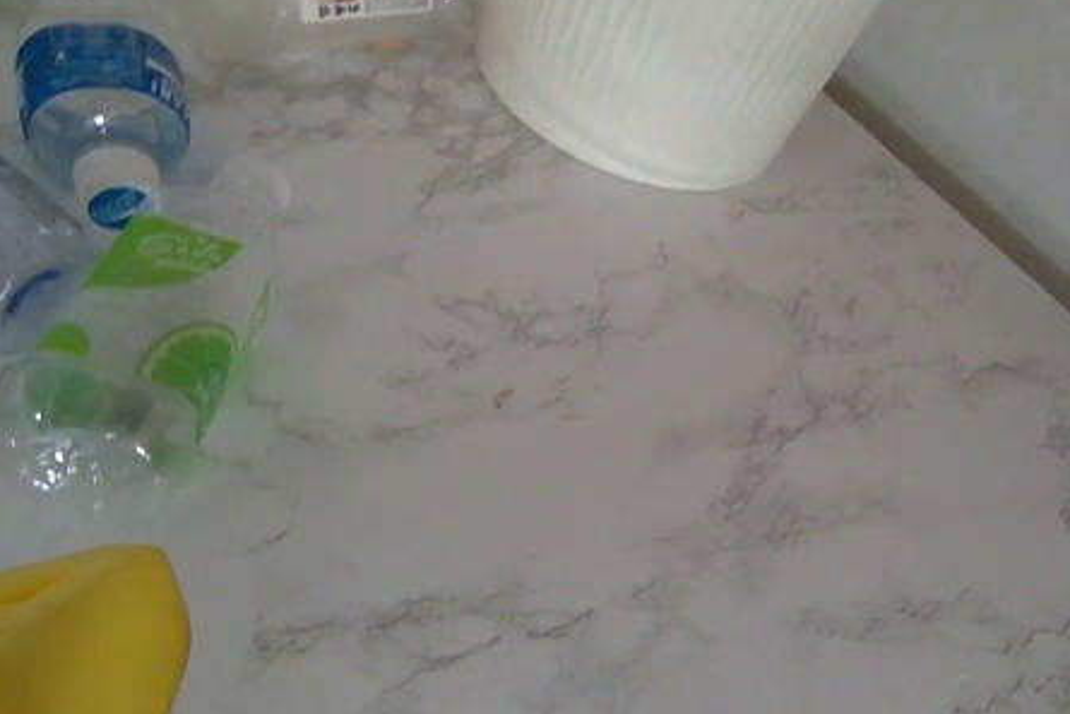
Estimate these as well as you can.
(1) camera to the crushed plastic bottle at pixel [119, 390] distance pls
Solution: Approximately 30 centimetres
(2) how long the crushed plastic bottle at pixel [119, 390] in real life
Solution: Approximately 16 centimetres
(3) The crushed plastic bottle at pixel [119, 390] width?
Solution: Approximately 6 centimetres
